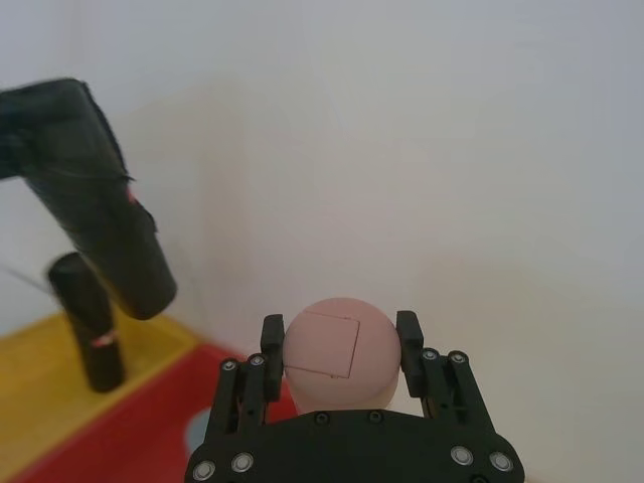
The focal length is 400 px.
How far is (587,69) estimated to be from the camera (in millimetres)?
203

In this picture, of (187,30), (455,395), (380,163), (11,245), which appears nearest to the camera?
(455,395)

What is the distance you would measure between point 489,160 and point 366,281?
133 mm

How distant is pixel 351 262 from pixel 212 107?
0.586ft

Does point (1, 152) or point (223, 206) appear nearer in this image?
point (1, 152)

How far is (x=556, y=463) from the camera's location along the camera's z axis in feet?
0.952

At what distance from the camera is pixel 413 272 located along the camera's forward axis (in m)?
0.297

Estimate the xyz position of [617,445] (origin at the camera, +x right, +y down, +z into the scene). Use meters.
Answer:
(0.196, 0.136, 0.262)

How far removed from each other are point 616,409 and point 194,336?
0.383m

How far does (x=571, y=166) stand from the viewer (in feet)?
0.728

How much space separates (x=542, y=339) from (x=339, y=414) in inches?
8.26

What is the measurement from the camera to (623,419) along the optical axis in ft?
0.836

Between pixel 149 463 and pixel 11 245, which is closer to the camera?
pixel 149 463

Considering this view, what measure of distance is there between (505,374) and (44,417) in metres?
0.446

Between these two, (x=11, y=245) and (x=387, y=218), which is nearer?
(x=387, y=218)

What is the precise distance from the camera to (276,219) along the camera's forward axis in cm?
35.0

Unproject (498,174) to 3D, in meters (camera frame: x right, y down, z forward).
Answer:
(0.107, -0.041, 0.242)

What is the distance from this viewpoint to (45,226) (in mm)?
553

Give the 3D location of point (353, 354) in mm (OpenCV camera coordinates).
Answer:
(11, 44, 152)

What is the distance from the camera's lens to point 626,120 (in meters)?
0.203

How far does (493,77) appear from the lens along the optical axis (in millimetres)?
226

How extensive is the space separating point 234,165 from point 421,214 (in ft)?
0.564

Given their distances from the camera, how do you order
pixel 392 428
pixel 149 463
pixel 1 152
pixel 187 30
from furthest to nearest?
pixel 149 463, pixel 187 30, pixel 1 152, pixel 392 428
